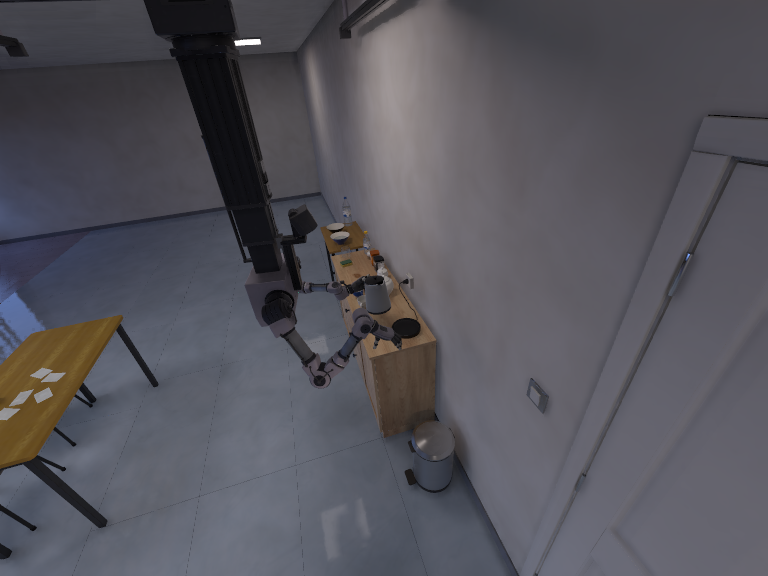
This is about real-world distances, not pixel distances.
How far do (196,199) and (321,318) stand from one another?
510.8cm

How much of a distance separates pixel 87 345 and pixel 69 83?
5.91 meters

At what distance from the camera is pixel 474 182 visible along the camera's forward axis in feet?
3.98

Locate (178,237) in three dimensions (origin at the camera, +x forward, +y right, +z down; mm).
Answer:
(5919, -3716, -913)

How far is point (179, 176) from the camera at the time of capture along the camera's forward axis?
6.55 m

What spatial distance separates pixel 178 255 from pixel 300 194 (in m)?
3.03

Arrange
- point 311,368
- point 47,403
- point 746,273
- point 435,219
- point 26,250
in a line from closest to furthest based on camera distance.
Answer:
1. point 746,273
2. point 311,368
3. point 435,219
4. point 47,403
5. point 26,250

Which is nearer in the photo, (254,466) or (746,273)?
(746,273)

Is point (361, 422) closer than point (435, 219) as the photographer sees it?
No

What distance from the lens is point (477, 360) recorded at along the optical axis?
1512mm

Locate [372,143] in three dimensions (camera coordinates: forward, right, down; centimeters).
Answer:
(244.0, -8.6, -107.7)

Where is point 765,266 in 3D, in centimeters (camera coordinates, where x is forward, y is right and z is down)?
(49.6, 57.9, -3.3)

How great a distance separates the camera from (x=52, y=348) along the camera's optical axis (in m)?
2.24

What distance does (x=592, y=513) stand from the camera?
38.94 inches

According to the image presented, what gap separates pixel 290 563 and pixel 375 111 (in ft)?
8.95

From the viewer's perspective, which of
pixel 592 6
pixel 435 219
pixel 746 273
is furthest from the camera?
pixel 435 219

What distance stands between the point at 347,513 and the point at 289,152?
6.75 metres

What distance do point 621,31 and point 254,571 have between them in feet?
8.31

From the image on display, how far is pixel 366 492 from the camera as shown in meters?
2.02

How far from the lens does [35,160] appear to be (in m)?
5.80

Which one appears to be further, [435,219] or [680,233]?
[435,219]

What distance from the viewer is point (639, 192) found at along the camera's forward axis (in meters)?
0.65

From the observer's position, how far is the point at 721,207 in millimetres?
532
